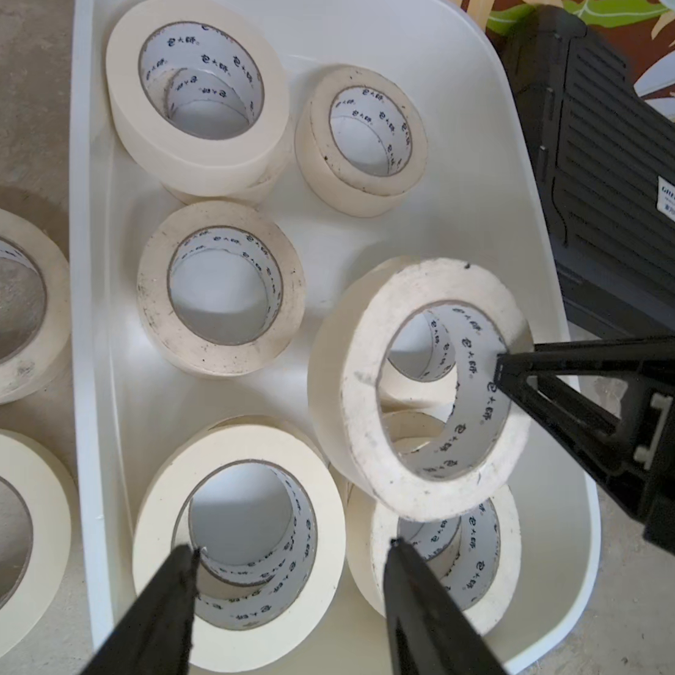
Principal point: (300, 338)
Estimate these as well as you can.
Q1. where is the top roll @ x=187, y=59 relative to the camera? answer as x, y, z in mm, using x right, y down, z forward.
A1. [-80, -186, 295]

